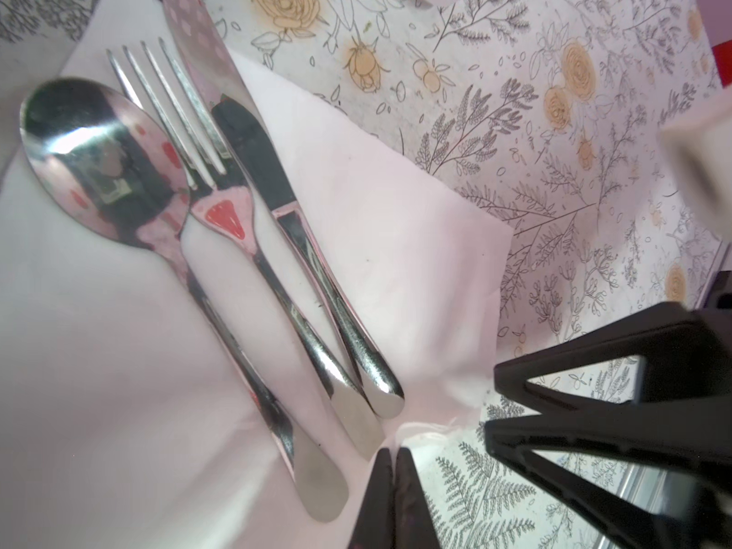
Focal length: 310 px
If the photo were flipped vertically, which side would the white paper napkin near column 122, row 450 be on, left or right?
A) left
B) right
A

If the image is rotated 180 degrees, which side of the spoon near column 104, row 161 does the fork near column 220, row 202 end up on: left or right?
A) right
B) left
B

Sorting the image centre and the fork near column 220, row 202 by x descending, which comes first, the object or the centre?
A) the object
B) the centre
B

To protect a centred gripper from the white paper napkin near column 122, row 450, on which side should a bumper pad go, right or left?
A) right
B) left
B

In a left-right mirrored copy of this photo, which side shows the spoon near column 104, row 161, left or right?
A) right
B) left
A

